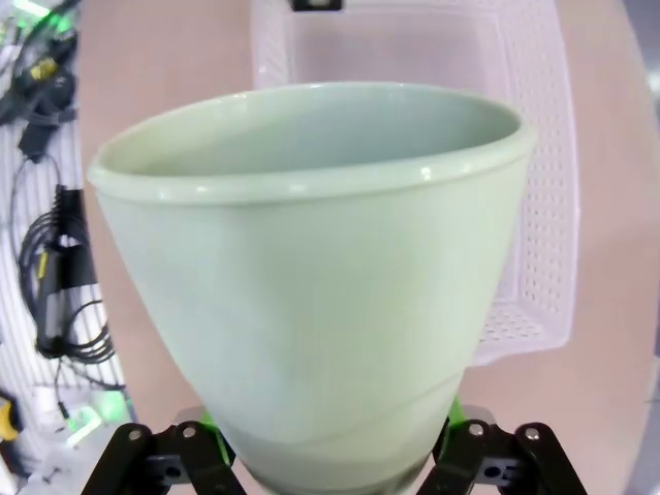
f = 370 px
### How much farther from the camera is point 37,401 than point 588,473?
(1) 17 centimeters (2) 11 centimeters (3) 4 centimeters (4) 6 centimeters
1

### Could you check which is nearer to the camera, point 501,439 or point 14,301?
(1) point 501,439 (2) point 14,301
1

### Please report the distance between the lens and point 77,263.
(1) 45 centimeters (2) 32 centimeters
1

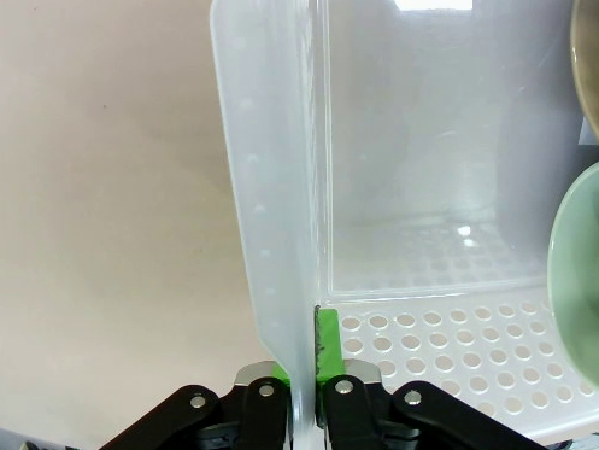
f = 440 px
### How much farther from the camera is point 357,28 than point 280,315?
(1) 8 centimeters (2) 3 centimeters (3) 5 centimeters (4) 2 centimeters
3

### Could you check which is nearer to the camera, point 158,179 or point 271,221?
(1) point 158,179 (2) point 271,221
2

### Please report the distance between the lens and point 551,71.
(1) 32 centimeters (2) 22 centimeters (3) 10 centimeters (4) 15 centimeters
4

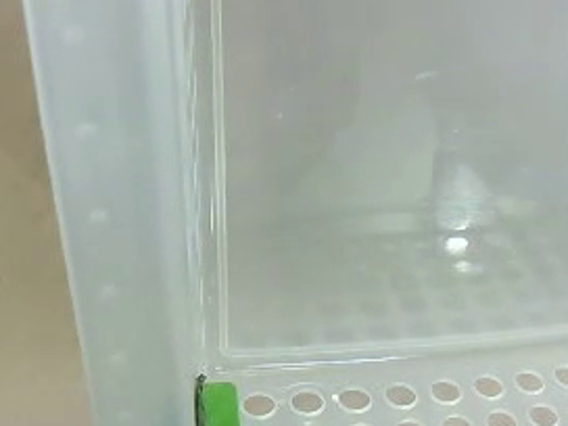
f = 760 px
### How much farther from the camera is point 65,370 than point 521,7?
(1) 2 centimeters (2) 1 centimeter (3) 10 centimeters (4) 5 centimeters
4

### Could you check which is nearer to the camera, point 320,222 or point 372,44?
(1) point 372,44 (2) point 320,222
1

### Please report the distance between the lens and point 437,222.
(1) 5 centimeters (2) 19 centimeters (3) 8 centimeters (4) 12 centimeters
2

